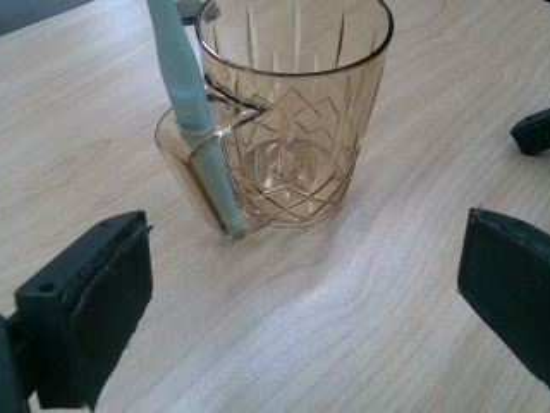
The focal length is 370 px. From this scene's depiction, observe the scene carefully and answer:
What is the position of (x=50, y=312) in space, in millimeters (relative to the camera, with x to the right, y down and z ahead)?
(-36, 17, 59)

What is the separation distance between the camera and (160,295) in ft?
0.61

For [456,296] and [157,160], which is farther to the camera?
[157,160]

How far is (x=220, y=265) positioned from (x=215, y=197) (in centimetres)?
5.5

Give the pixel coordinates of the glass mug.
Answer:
(293, 112)

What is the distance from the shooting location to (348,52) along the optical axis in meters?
0.18

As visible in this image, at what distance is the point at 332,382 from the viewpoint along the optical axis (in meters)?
0.16

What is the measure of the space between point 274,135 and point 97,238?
0.09 metres

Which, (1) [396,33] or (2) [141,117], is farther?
(1) [396,33]

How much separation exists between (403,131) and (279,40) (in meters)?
0.11

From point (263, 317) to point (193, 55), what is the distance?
0.12 m

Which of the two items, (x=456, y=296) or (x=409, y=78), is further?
(x=409, y=78)

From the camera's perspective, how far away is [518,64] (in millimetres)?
291

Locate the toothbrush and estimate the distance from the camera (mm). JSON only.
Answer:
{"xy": [189, 104], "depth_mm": 118}

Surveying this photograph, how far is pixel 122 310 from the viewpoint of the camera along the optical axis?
0.256ft

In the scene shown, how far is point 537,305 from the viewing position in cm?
7.3

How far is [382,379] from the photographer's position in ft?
0.53

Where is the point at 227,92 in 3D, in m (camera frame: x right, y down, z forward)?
(-0.017, -0.041, 0.134)

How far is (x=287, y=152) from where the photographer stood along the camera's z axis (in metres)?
0.15
